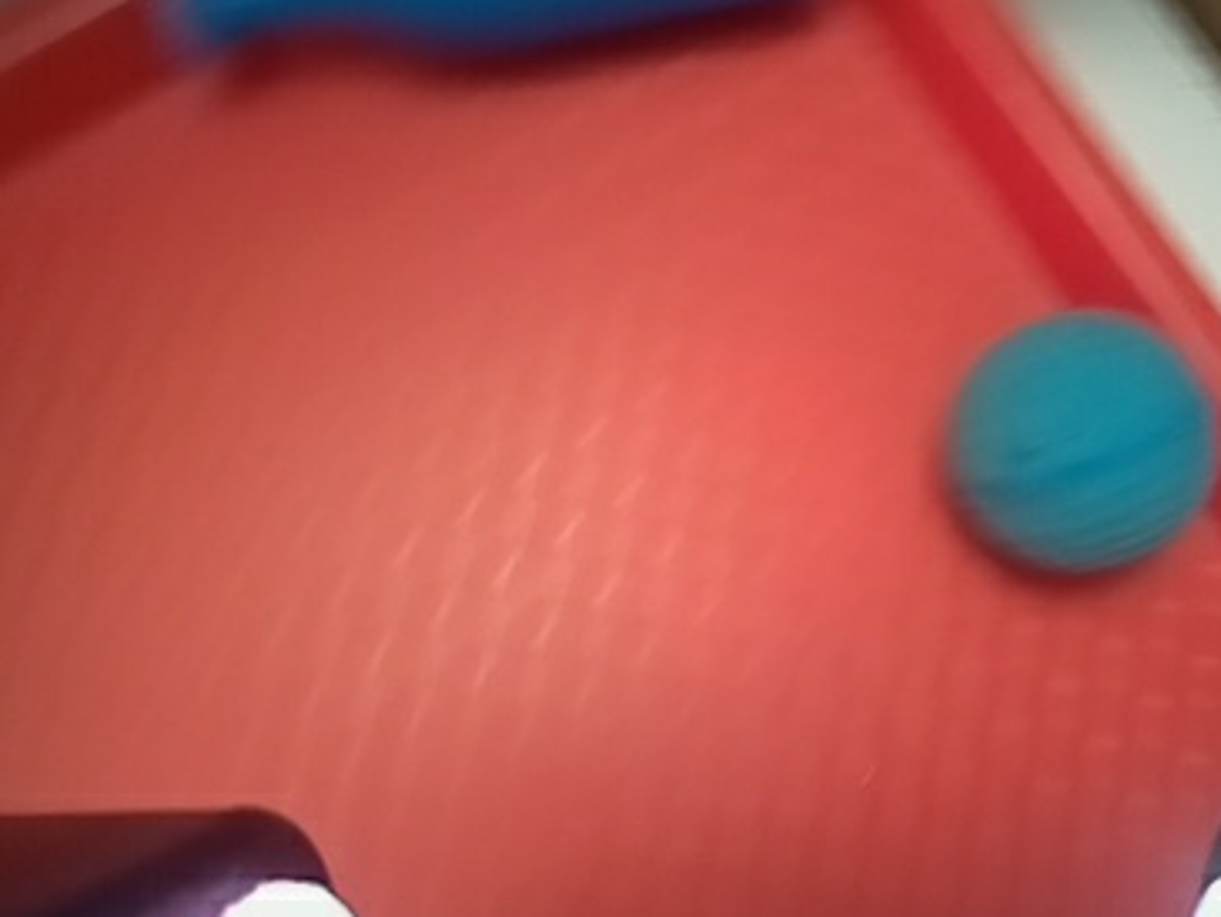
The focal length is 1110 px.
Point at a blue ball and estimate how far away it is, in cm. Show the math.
Position in the image: (1085, 423)
Edges: (970, 518), (1190, 371)
Size in pixels = sqrt((1190 - 970)^2 + (518 - 371)^2) = 265 px
True size ≈ 4.1 cm
Depth = focal length * true size / size in pixels = 1110 * 4.1 / 265 = 17.2 cm
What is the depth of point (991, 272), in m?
0.204
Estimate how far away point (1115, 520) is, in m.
0.166
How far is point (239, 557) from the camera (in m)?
0.179
